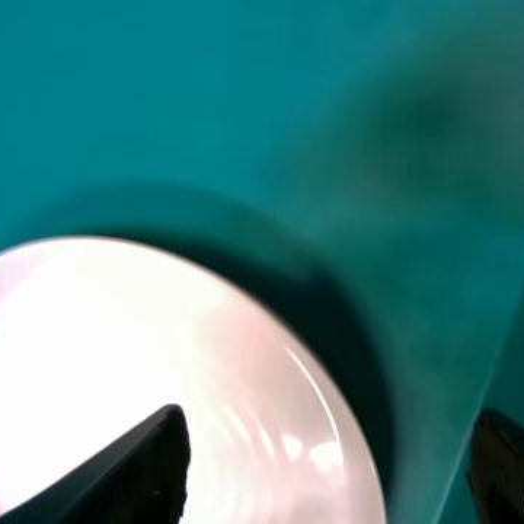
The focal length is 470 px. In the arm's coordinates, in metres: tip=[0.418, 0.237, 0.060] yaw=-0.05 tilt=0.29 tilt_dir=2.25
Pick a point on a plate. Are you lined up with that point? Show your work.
Plate: pixel (88, 332)
Where the gripper would land: (365, 327)
Error right in the image ≈ -0.101 m
Error up in the image ≈ -0.008 m
Image right, in the arm's axes = (cos(yaw), sin(yaw)) = (cos(-0.05), sin(-0.05)) = (0.999, -0.050)
Image up, in the arm's axes = (-sin(yaw), cos(yaw)) = (0.050, 0.999)
Move = error right * image right + error up * image up = -0.101 * (0.999, -0.050) + (-0.008) * (0.050, 0.999) = (-0.101, -0.003) m
Goal = tip + move = (0.418, 0.237) + (-0.101, -0.003) = (0.317, 0.234) m
Length of the move = sqrt((-0.101)^2 + (-0.003)^2) = 0.101 m
Lined up (within 0.02 m)? 0.101 >= 0.02, so no
